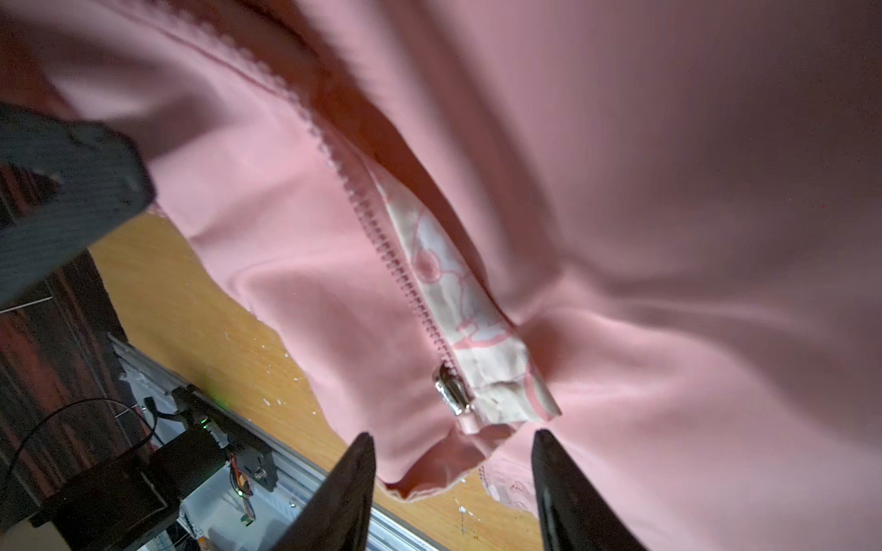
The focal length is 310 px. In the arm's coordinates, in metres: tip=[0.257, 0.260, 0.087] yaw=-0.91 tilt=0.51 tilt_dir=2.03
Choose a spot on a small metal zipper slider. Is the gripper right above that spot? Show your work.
Small metal zipper slider: at (448, 383)
Spot straight below the gripper: (484, 382)
Gap right in the image ≈ -0.014 m
Gap up in the image ≈ -0.004 m
Image right, in the arm's axes = (cos(yaw), sin(yaw)) = (cos(-0.91), sin(-0.91)) = (0.614, -0.790)
Image up, in the arm's axes = (-sin(yaw), cos(yaw)) = (0.790, 0.614)
Move = gap right × image right + gap up × image up = -0.014 × (0.614, -0.790) + (-0.004) × (0.790, 0.614) = (-0.012, 0.009) m
Goal = tip + move = (0.257, 0.260) + (-0.012, 0.009) = (0.245, 0.269) m
Distance to move = √((-0.012)² + 0.009²) = 0.015 m
Lined up (within 0.02 m)? 0.015 < 0.02, so yes
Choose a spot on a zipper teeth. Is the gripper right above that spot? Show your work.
Zipper teeth: at (216, 41)
Spot straight below the gripper: (484, 382)
Gap right in the image ≈ -0.049 m
Gap up in the image ≈ 0.101 m
Image right, in the arm's axes = (cos(yaw), sin(yaw)) = (cos(-0.91), sin(-0.91)) = (0.614, -0.790)
Image up, in the arm's axes = (-sin(yaw), cos(yaw)) = (0.790, 0.614)
Move = gap right × image right + gap up × image up = -0.049 × (0.614, -0.790) + 0.101 × (0.790, 0.614) = (0.050, 0.101) m
Goal = tip + move = (0.257, 0.260) + (0.050, 0.101) = (0.307, 0.361) m
Distance to move = √(0.050² + 0.101²) = 0.113 m
Lined up (within 0.02 m)? 0.113 ≥ 0.02, so no
